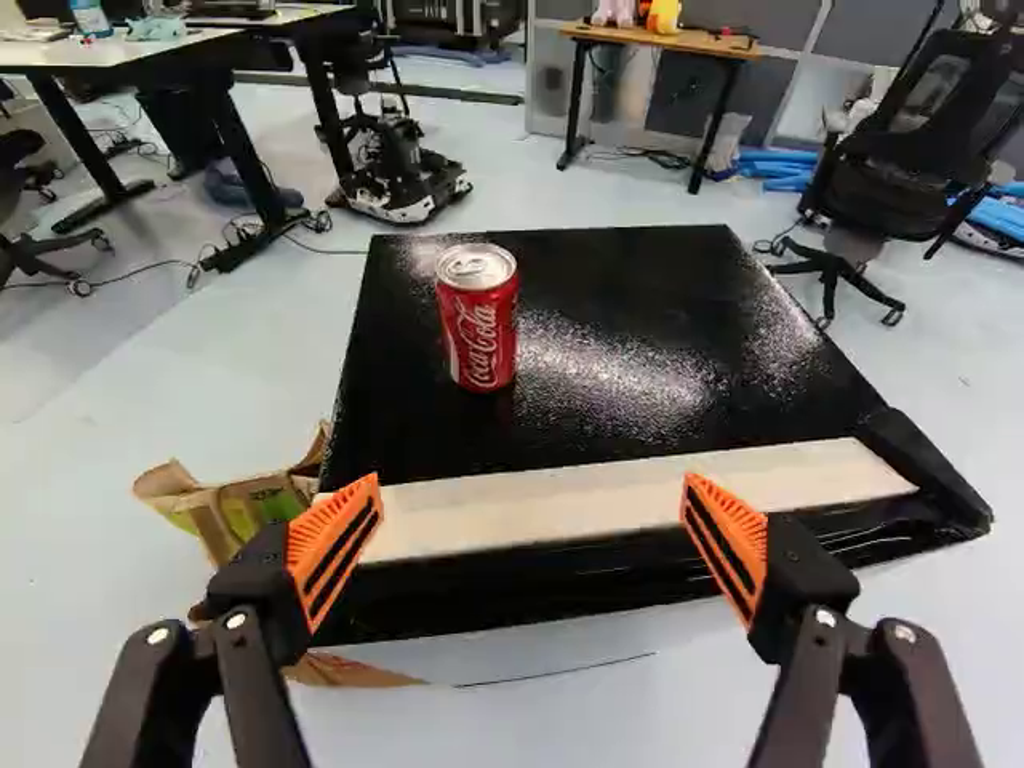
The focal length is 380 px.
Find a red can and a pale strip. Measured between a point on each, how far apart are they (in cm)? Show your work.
Red can: at (477, 279), depth ~ 26.1 cm
Pale strip: at (456, 516), depth ~ 25.4 cm
Offset in the image plane ~ 16.0 cm
Depth offset = 26.1 - 25.4 = 0.7 cm
Distance = sqrt(offset in the image plane**2 + depth offset**2) = sqrt(16.0**2 + 0.7**2) = 16.0 cm
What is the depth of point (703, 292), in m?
0.42
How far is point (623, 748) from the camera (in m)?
0.77
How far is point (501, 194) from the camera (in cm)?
230.9
